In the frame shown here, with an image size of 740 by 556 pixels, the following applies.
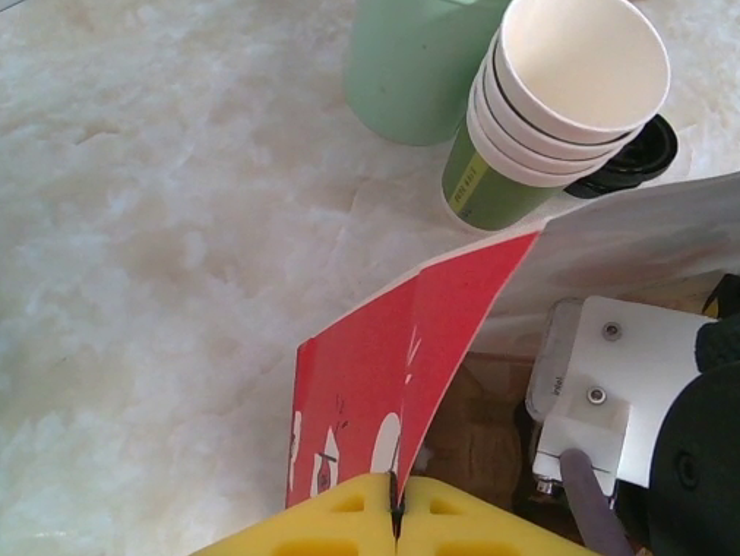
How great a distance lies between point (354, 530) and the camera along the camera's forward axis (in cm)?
7.2

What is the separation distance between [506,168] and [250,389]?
19.9cm

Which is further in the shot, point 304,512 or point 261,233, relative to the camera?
point 261,233

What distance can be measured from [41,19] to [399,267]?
0.304 m

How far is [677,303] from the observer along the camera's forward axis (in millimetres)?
211

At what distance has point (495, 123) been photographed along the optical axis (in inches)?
11.55

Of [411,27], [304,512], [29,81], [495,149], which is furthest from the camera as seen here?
[29,81]

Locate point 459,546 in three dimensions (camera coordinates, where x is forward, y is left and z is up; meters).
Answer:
(0.070, -0.011, -0.033)

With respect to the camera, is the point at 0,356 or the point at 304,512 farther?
the point at 0,356

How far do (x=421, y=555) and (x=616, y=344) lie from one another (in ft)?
0.397

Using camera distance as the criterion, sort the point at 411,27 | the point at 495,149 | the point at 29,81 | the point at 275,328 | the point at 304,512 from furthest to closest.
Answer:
the point at 29,81 > the point at 275,328 > the point at 411,27 > the point at 495,149 > the point at 304,512

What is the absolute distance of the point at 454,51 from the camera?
335 mm

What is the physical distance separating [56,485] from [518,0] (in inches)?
13.89

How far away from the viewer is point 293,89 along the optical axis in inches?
16.77

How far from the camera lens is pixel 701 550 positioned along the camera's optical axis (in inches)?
3.24

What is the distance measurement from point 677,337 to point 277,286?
10.33 inches

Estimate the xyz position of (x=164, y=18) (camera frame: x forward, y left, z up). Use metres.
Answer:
(0.429, 0.149, 0.189)

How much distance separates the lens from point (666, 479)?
0.302ft

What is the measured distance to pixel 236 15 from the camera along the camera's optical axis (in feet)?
1.440

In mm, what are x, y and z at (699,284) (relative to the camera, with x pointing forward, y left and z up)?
(203, -120, -2)

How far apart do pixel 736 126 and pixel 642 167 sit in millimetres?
159

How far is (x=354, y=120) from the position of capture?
42.6cm
